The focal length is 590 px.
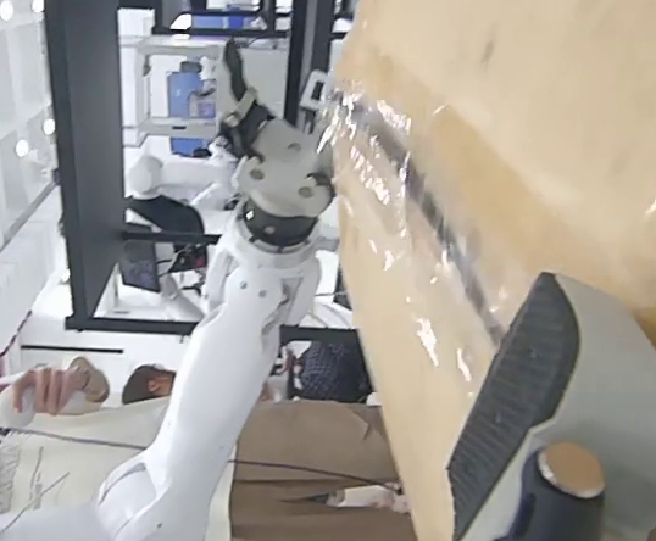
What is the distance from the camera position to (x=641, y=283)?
0.105 meters

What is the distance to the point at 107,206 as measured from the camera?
0.892 metres

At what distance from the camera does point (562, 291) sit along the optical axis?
97 mm

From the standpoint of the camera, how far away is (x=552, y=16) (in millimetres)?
143

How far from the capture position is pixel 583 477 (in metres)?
0.076

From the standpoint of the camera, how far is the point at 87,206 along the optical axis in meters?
0.782

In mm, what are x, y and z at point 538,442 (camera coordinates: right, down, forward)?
(27, 24, 81)

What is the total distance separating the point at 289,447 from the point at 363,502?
0.520 ft

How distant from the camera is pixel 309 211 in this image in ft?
1.520

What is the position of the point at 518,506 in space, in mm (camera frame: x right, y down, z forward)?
(23, 30, 76)

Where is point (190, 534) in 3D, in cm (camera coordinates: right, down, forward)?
(-13.8, 27.0, 57.7)

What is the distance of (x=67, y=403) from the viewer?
3.085 ft

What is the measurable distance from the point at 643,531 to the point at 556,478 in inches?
0.68

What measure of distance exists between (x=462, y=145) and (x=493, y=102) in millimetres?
22

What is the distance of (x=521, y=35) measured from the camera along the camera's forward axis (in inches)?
6.20

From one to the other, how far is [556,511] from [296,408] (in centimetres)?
95.2
